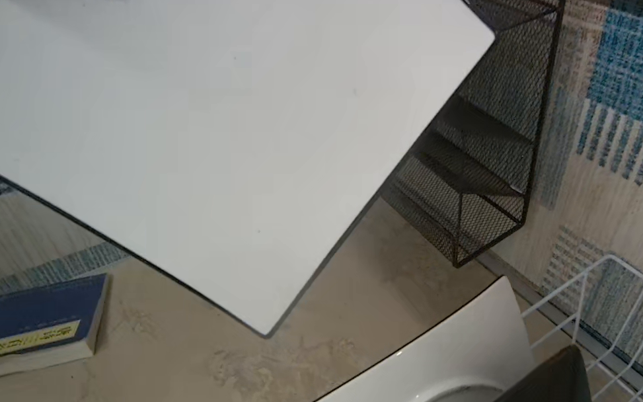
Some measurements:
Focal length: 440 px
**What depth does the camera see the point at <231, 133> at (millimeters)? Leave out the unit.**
267

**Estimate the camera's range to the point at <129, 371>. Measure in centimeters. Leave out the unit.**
54.7

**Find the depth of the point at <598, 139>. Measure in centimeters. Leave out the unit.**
44.7

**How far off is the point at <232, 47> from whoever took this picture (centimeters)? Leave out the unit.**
25.5

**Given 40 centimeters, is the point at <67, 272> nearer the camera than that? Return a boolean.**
false

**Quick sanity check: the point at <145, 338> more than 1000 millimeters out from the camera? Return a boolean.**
false

